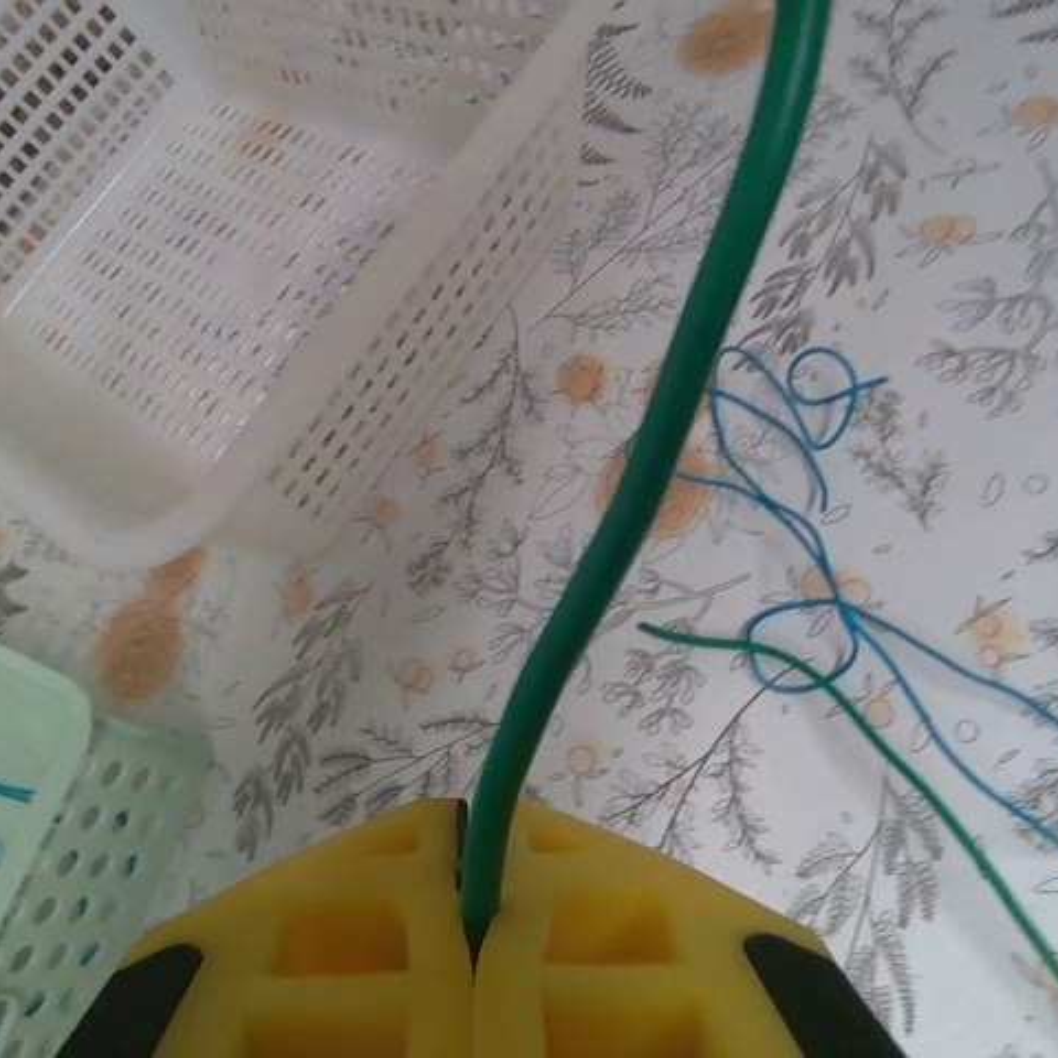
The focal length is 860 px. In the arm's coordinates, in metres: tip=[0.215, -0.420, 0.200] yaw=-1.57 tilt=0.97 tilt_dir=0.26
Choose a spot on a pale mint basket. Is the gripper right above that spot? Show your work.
Pale mint basket: pixel (29, 931)
Spot straight below the gripper: (694, 913)
Gap right in the image ≈ -0.190 m
Gap up in the image ≈ -0.002 m
Image right, in the arm's axes = (cos(yaw), sin(yaw)) = (cos(-1.57), sin(-1.57)) = (0.001, -1.000)
Image up, in the arm's axes = (-sin(yaw), cos(yaw)) = (1.000, 0.001)
Move = gap right * image right + gap up * image up = -0.190 * (0.001, -1.000) + (-0.002) * (1.000, 0.001) = (-0.002, 0.190) m
Goal = tip + move = (0.215, -0.420) + (-0.002, 0.190) = (0.213, -0.230) m
Distance to move = sqrt((-0.002)^2 + 0.190^2) = 0.190 m
Lined up (within 0.02 m)? 0.190 >= 0.02, so no
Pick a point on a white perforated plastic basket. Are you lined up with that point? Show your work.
White perforated plastic basket: pixel (170, 252)
Spot straight below the gripper: (694, 913)
Gap right in the image ≈ -0.224 m
Gap up in the image ≈ 0.324 m
Image right, in the arm's axes = (cos(yaw), sin(yaw)) = (cos(-1.57), sin(-1.57)) = (0.001, -1.000)
Image up, in the arm's axes = (-sin(yaw), cos(yaw)) = (1.000, 0.001)
Move = gap right * image right + gap up * image up = -0.224 * (0.001, -1.000) + 0.324 * (1.000, 0.001) = (0.324, 0.224) m
Goal = tip + move = (0.215, -0.420) + (0.324, 0.224) = (0.539, -0.196) m
Distance to move = sqrt(0.324^2 + 0.224^2) = 0.394 m
Lined up (within 0.02 m)? 0.394 >= 0.02, so no
